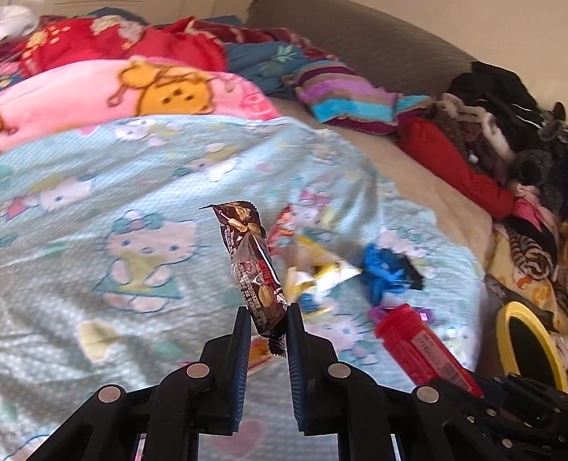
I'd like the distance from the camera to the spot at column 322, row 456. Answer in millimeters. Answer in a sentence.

In camera coordinates, the spot at column 322, row 456 has a depth of 157 millimeters.

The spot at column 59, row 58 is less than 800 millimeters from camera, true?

Yes

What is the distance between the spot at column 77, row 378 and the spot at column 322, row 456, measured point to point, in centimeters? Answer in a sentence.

The estimated distance from the spot at column 322, row 456 to the spot at column 77, row 378 is 18.3 centimeters.

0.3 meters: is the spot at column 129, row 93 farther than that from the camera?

Yes

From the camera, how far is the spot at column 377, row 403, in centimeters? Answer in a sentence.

Relative to the camera, the spot at column 377, row 403 sits at a depth of 6.2 centimeters.

